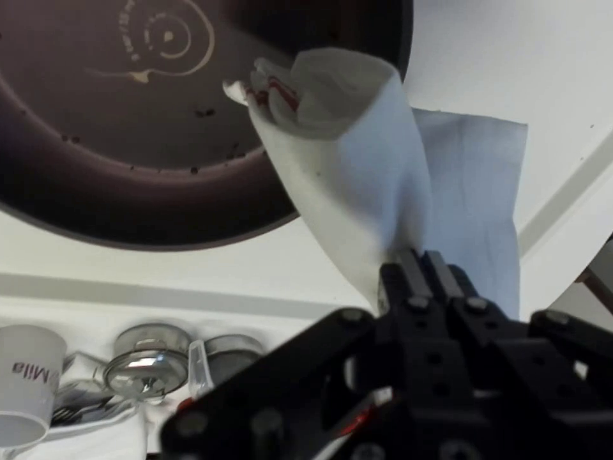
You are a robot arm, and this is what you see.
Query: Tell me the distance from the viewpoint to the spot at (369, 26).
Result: 30.5 centimetres
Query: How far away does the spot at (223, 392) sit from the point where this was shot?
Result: 9.3 centimetres
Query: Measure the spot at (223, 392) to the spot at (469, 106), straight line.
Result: 37.5 centimetres
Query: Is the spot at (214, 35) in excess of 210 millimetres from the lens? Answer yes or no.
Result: yes
